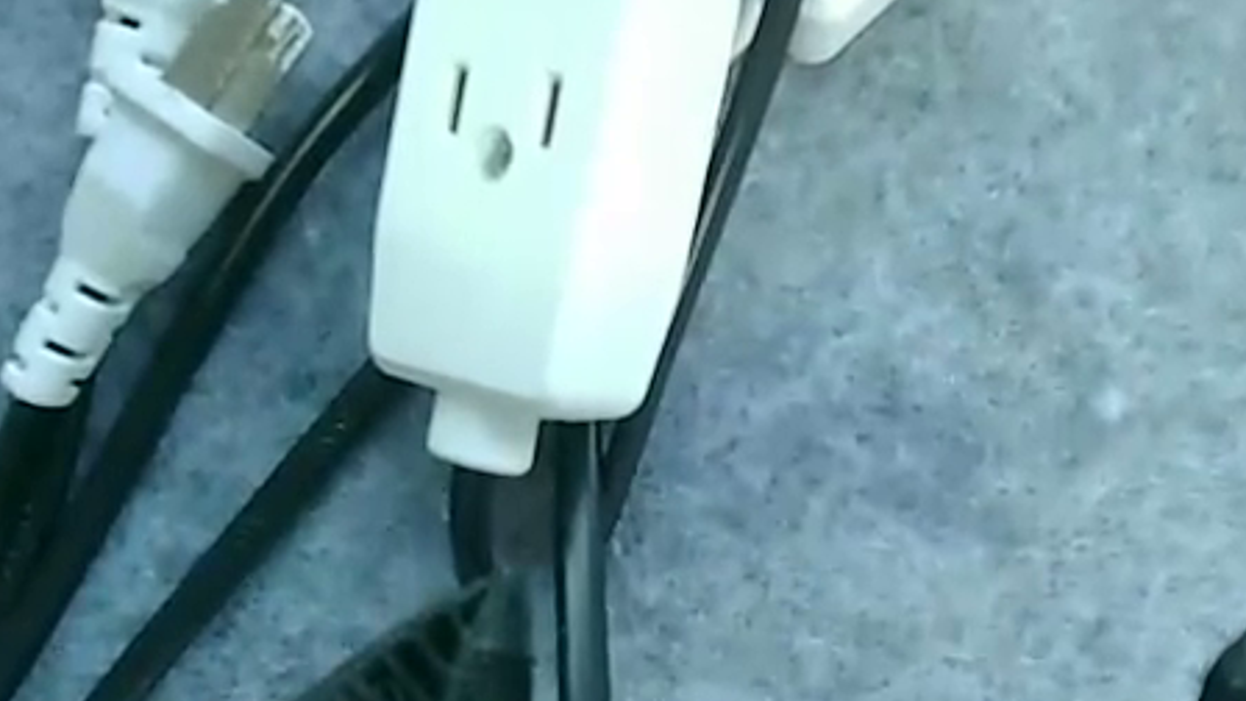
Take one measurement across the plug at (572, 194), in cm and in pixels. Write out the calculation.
Actual size ≈ 3.2 cm
Edges: (388, 159), (694, 218)
Size in pixels = sqrt((694 - 388)^2 + (218 - 159)^2) = 312 px
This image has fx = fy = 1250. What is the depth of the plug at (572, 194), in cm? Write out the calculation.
Depth = focal length * actual size / size in pixels = 1250 * 3.2 / 312 = 12.8 cm
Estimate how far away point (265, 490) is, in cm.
14.4
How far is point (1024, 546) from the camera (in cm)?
14.8
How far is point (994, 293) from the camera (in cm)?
15.1
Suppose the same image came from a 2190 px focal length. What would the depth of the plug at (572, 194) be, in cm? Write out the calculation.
Depth = focal length * actual size / size in pixels = 2190 * 3.2 / 312 = 22.5 cm
